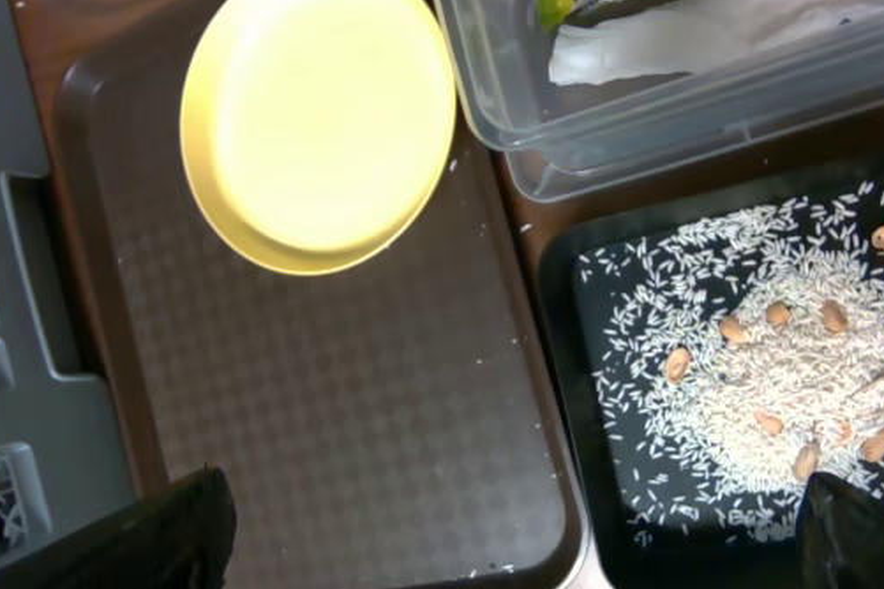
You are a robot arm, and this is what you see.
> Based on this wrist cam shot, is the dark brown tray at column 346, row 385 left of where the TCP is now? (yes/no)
yes
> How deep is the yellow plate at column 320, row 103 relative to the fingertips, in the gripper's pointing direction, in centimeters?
roughly 29.8 centimeters
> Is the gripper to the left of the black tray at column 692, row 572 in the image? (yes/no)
yes
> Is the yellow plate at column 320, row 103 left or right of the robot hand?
left
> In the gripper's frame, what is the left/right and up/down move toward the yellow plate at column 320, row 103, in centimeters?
left by 11.7 centimeters, up by 4.2 centimeters
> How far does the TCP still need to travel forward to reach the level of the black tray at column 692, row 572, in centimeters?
roughly 14.0 centimeters
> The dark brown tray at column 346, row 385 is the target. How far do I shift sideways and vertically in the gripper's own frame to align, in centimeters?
left by 10.1 centimeters, down by 11.6 centimeters
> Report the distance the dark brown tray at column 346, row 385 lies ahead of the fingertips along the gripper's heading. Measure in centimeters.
roughly 22.9 centimeters
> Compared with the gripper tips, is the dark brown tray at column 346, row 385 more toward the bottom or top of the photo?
top
